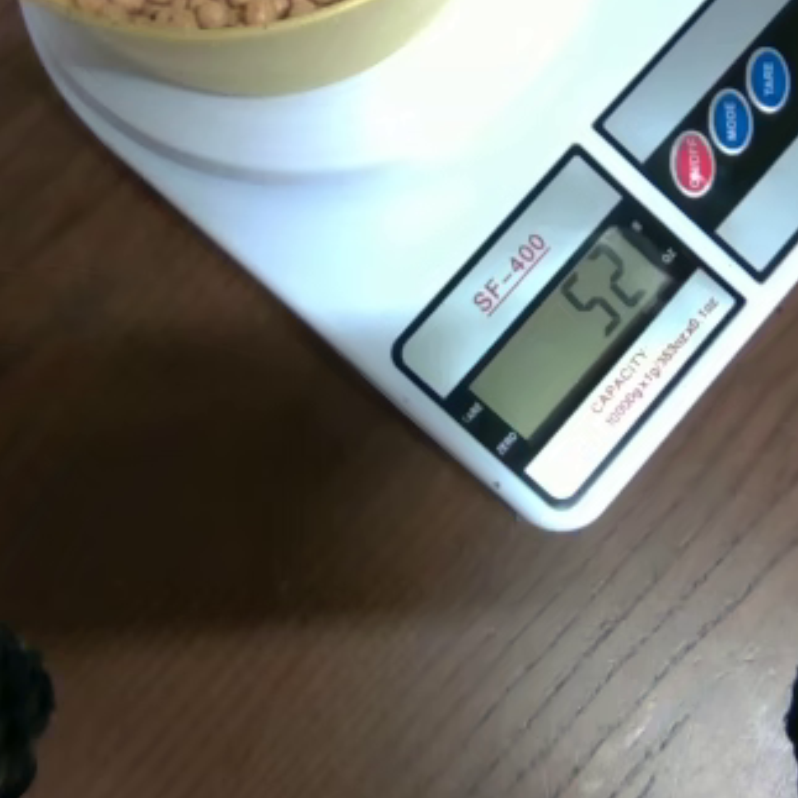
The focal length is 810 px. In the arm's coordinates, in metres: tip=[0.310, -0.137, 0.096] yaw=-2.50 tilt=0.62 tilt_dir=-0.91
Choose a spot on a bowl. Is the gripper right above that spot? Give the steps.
Bowl: at (280, 58)
Spot straight below the gripper: (429, 601)
Error right in the image: about -0.027 m
Error up in the image: about 0.104 m
Image right, in the arm's axes = (cos(yaw), sin(yaw)) = (cos(-2.50), sin(-2.50)) = (-0.801, -0.598)
Image up, in the arm's axes = (-sin(yaw), cos(yaw)) = (0.598, -0.801)
Move = error right * image right + error up * image up = -0.027 * (-0.801, -0.598) + 0.104 * (0.598, -0.801) = (0.084, -0.067) m
New position = tip + move = (0.310, -0.137) + (0.084, -0.067) = (0.394, -0.204) m
Distance to move = sqrt(0.084^2 + (-0.067)^2) = 0.107 m
Lined up (within 0.02 m)? 0.107 >= 0.02, so no
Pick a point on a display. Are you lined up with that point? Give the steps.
Display: at (609, 292)
Spot straight below the gripper: (429, 601)
Error right in the image: about 0.042 m
Error up in the image: about 0.072 m
Image right, in the arm's axes = (cos(yaw), sin(yaw)) = (cos(-2.50), sin(-2.50)) = (-0.801, -0.598)
Image up, in the arm's axes = (-sin(yaw), cos(yaw)) = (0.598, -0.801)
Move = error right * image right + error up * image up = 0.042 * (-0.801, -0.598) + 0.072 * (0.598, -0.801) = (0.009, -0.083) m
New position = tip + move = (0.310, -0.137) + (0.009, -0.083) = (0.319, -0.220) m
Distance to move = sqrt(0.009^2 + (-0.083)^2) = 0.083 m
Lined up (within 0.02 m)? 0.083 >= 0.02, so no
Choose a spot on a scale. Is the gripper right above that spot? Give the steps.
Scale: at (537, 208)
Spot straight below the gripper: (429, 601)
Error right in the image: about 0.025 m
Error up in the image: about 0.091 m
Image right, in the arm's axes = (cos(yaw), sin(yaw)) = (cos(-2.50), sin(-2.50)) = (-0.801, -0.598)
Image up, in the arm's axes = (-sin(yaw), cos(yaw)) = (0.598, -0.801)
Move = error right * image right + error up * image up = 0.025 * (-0.801, -0.598) + 0.091 * (0.598, -0.801) = (0.034, -0.088) m
New position = tip + move = (0.310, -0.137) + (0.034, -0.088) = (0.344, -0.225) m
Distance to move = sqrt(0.034^2 + (-0.088)^2) = 0.094 m
Lined up (within 0.02 m)? 0.094 >= 0.02, so no
